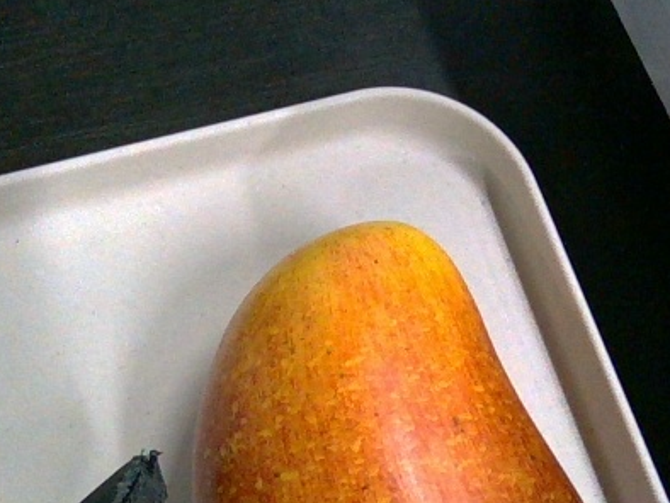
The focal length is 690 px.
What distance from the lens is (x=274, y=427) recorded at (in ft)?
0.314

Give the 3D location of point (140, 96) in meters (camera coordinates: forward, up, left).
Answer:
(0.182, 0.040, 0.050)

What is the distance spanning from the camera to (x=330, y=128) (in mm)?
166

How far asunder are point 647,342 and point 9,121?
16.6 centimetres

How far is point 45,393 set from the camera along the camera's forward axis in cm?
15.0

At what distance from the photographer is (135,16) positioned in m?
0.192

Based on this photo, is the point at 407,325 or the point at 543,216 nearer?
the point at 407,325

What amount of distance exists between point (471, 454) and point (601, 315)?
0.077m

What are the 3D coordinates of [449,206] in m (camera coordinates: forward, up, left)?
(0.161, 0.011, -0.027)

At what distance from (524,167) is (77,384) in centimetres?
11.1

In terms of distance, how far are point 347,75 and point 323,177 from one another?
0.111 ft

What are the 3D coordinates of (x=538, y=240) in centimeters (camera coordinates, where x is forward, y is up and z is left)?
(15.1, 0.2, -4.5)

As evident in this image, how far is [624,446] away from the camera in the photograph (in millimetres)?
133

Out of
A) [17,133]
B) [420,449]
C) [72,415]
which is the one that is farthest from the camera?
[17,133]

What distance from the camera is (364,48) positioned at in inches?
7.33

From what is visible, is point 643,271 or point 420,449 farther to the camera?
point 643,271

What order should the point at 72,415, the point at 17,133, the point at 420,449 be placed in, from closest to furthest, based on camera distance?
the point at 420,449
the point at 72,415
the point at 17,133

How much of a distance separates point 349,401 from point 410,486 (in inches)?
0.58

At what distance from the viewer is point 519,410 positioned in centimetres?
10.4

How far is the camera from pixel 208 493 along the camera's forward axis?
0.324ft

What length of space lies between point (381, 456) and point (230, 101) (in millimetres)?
117

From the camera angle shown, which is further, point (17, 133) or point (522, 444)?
point (17, 133)

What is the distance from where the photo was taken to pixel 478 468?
92mm
